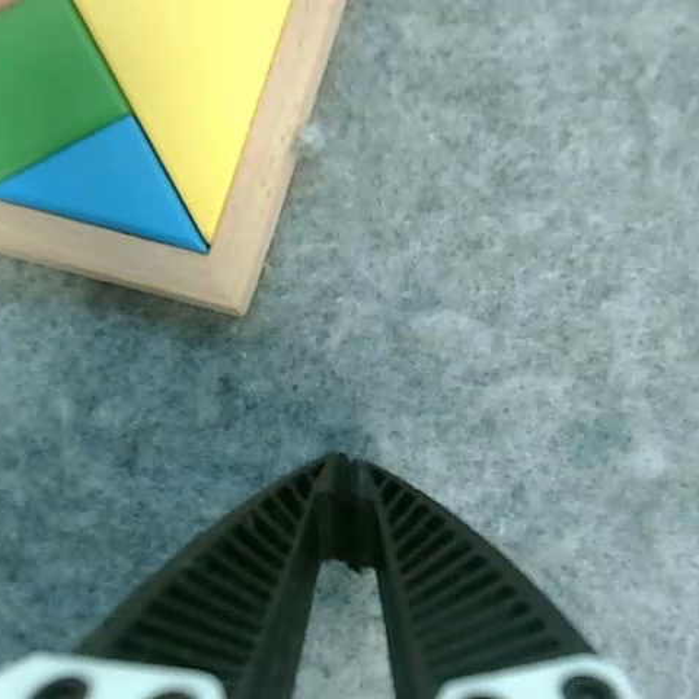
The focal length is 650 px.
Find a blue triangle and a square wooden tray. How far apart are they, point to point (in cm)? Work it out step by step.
Blue triangle: at (107, 181), depth ≈ 13.1 cm
Square wooden tray: at (217, 280), depth ≈ 13.0 cm
Gap across the image ≈ 3.0 cm
Depth gap = 13.1 − 13.0 = 0.1 cm
Distance = √(gap across the image² + depth gap²) = √(3.0² + 0.1²) = 3.0 cm
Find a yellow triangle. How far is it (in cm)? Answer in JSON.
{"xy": [188, 58], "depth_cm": 13.6}
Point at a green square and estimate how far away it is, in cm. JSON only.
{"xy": [22, 86], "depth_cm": 13.4}
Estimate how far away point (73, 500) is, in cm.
12.9
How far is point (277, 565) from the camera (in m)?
0.098
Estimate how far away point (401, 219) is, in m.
0.141
